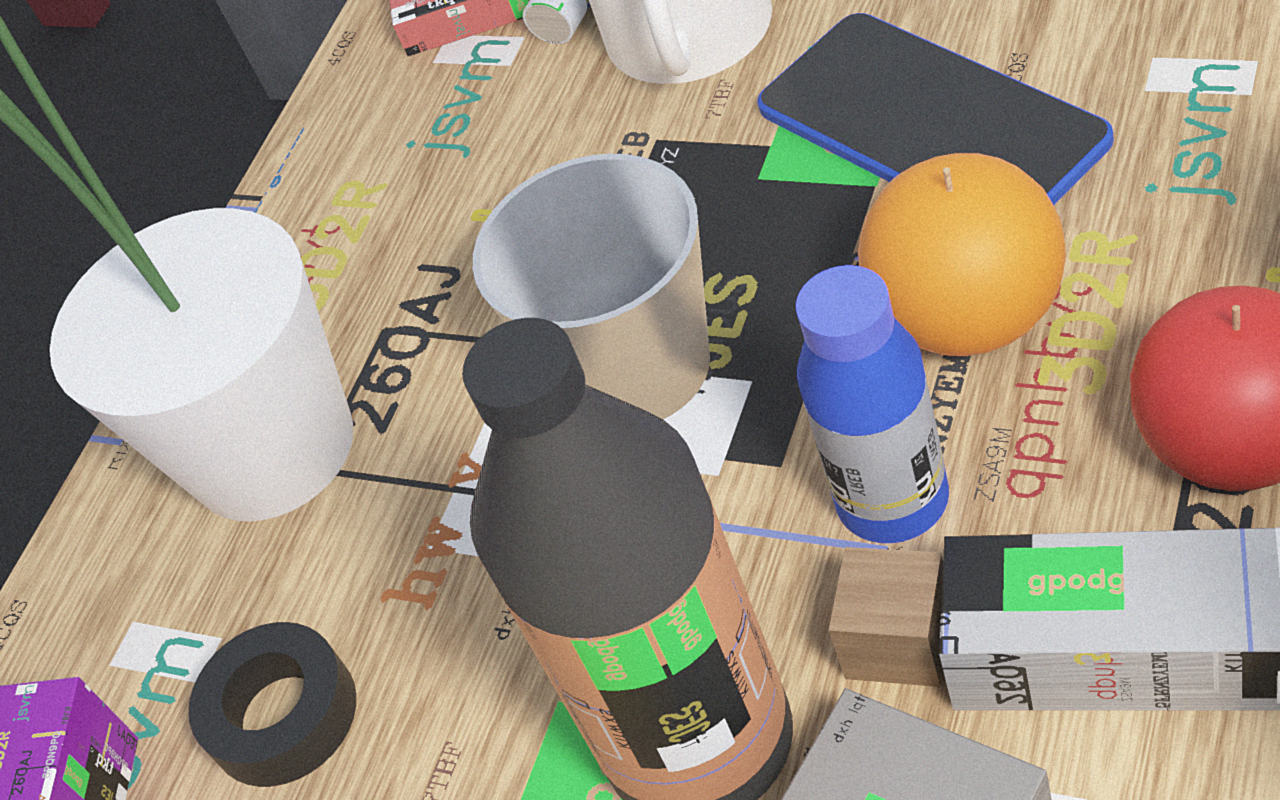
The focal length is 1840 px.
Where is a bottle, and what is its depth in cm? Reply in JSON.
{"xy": [869, 408], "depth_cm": 60.5}
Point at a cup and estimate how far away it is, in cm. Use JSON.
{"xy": [602, 264], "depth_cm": 74.5}
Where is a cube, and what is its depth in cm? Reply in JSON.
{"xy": [889, 616], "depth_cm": 60.8}
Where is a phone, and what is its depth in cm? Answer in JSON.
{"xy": [927, 108], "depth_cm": 78.5}
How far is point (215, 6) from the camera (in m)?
2.479
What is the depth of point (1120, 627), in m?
0.578
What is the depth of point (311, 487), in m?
0.743
